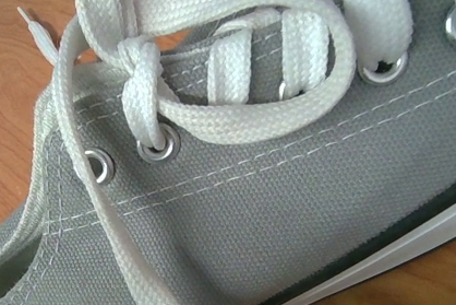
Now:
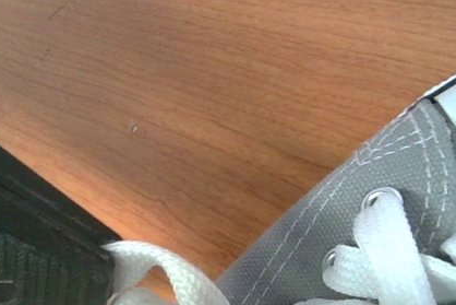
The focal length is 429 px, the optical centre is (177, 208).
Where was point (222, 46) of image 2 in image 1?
out of view
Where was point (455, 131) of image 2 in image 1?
out of view
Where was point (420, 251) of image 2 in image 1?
out of view
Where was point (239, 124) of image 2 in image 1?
out of view
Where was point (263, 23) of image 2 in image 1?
out of view
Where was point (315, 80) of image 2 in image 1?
out of view
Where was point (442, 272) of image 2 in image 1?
out of view
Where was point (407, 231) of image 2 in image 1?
out of view
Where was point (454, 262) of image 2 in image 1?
out of view
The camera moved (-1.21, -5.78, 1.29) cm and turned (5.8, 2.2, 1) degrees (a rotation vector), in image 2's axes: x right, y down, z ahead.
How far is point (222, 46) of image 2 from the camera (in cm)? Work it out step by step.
Match in image 1: out of view, so can't triangulate
Estimated depth ≈ 18.4 cm
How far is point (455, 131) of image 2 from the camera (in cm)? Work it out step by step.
Match in image 1: out of view, so can't triangulate
Estimated depth ≈ 9.1 cm
